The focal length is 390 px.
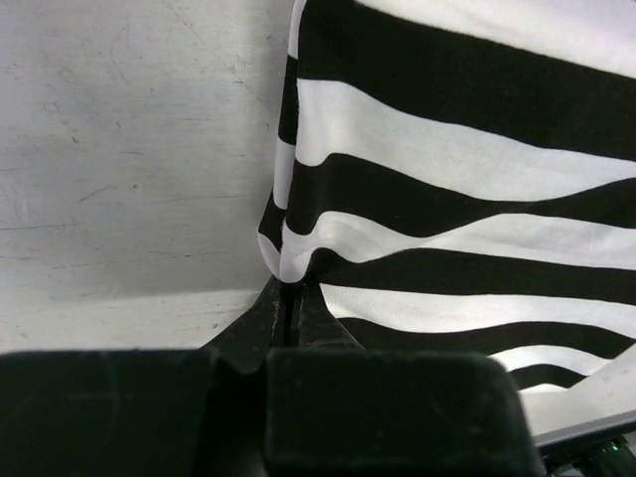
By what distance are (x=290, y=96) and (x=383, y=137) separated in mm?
30

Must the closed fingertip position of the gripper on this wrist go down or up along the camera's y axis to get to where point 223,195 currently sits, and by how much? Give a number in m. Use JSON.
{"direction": "up", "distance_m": 0.031}

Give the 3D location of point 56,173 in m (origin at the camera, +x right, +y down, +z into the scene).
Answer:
(-0.068, -0.018, 0.103)

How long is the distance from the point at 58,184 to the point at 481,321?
17.0cm

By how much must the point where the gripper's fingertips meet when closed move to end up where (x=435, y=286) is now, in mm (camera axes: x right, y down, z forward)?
(56, 1, 9)

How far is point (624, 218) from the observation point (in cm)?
15.0

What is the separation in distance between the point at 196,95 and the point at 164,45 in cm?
1.3

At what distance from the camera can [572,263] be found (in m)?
0.162

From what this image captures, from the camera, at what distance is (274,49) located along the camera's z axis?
9.7 cm

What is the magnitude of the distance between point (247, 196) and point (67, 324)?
3.24 inches

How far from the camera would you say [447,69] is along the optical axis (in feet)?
0.339

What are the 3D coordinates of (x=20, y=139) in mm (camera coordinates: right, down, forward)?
(-72, -26, 96)

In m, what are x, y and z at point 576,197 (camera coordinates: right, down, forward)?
(0.098, -0.017, 0.142)

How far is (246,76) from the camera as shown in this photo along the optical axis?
100mm

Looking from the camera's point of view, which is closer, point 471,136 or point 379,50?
point 379,50

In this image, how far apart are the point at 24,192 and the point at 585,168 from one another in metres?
0.176

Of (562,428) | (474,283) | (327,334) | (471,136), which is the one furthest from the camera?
(562,428)

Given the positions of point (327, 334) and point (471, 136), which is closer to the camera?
point (327, 334)

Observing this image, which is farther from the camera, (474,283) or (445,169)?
(474,283)

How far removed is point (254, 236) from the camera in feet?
0.439

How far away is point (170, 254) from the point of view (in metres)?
0.130

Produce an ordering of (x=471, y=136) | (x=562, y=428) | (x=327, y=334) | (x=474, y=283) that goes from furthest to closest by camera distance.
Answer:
(x=562, y=428) → (x=474, y=283) → (x=471, y=136) → (x=327, y=334)

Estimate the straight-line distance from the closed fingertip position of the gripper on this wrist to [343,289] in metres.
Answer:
0.018

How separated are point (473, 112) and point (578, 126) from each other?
4.0 cm

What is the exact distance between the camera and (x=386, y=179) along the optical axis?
0.123 meters

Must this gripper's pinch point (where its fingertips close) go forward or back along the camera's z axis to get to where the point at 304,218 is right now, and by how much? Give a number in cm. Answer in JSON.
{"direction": "back", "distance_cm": 2.9}

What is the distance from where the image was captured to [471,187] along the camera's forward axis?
131 millimetres
